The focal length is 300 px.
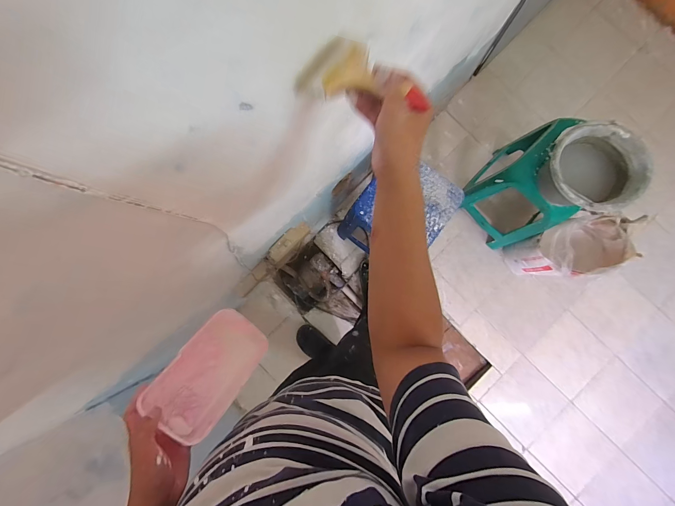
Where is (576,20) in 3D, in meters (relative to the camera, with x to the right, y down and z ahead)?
(1.003, -0.976, 1.251)

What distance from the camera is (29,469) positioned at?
24.21 inches

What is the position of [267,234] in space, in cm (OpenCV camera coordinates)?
(-20.7, -5.3, 87.6)

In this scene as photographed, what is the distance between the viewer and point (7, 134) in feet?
0.669

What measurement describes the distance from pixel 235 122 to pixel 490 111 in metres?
1.391

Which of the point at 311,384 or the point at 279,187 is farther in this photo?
the point at 279,187

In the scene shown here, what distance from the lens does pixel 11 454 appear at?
2.004 ft

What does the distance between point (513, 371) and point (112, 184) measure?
1.608m

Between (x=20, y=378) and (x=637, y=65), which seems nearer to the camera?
(x=20, y=378)

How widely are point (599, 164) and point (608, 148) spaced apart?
45 mm

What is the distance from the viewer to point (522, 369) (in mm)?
1367

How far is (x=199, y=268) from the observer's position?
0.651 metres

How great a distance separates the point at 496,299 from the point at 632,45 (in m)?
1.265

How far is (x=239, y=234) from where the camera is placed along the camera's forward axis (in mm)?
711

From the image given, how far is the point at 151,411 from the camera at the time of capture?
38.8 centimetres

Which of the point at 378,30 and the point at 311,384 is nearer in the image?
the point at 378,30

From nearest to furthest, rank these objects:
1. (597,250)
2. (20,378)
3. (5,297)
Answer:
(5,297)
(20,378)
(597,250)

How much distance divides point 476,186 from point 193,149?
1045 millimetres

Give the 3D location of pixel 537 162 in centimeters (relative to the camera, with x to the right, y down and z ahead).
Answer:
(61.4, -27.9, 91.5)

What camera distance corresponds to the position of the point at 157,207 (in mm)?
394

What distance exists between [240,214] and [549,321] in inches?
55.72

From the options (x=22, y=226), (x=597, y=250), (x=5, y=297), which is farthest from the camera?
(x=597, y=250)

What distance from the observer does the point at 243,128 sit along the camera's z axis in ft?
1.334
